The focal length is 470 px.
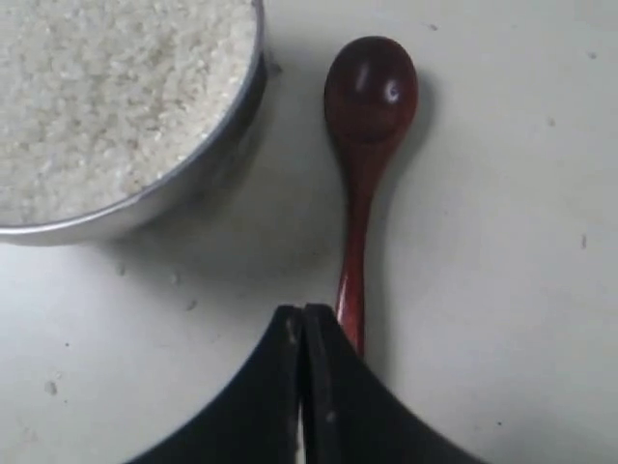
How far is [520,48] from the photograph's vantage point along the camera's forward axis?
0.740 ft

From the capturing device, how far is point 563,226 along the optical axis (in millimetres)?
194

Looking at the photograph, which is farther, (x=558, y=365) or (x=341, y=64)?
(x=341, y=64)

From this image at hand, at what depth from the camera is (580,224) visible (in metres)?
0.194

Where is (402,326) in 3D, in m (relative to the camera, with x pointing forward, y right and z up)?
(0.185, 0.037, -0.044)

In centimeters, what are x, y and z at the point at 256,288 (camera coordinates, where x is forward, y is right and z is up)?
(19.5, -2.1, -3.1)

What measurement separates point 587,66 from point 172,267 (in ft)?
0.677

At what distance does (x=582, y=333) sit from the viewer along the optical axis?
0.589 feet

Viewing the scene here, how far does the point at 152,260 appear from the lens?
0.664 ft

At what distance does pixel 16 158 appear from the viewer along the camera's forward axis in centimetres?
15.8

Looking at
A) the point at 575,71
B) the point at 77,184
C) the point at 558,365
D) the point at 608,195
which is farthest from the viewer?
the point at 575,71

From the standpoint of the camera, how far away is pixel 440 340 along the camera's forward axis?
182 millimetres

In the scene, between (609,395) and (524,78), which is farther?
(524,78)

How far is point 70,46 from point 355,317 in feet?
0.461

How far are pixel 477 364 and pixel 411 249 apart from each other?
49 mm

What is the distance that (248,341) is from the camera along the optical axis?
0.615 ft

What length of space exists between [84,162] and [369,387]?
0.397ft

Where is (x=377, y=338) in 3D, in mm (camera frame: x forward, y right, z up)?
(184, 27, -49)

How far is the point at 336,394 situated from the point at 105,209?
9.4cm

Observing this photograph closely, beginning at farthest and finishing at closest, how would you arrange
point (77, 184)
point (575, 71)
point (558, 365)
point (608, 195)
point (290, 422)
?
point (575, 71)
point (608, 195)
point (558, 365)
point (77, 184)
point (290, 422)

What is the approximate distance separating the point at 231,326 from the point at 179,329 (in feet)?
0.069

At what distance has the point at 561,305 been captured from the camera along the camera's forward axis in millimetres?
183
